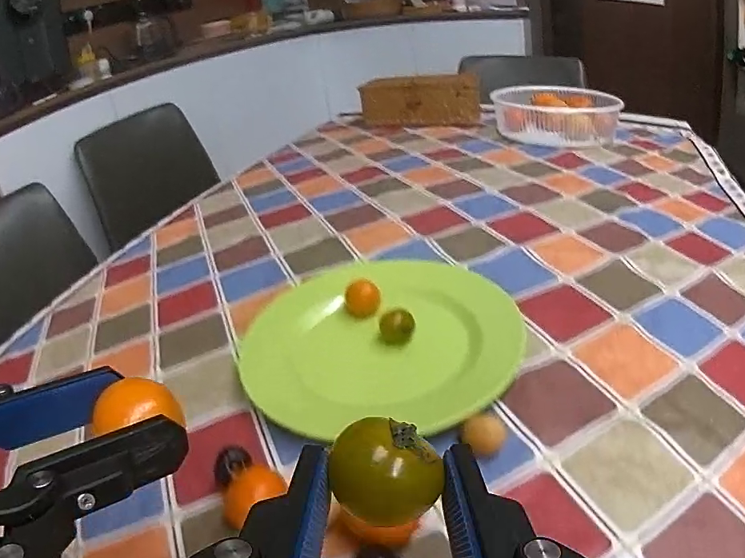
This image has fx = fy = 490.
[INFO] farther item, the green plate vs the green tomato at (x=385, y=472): green plate
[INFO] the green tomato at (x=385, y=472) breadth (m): 0.03
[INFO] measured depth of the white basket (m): 0.80
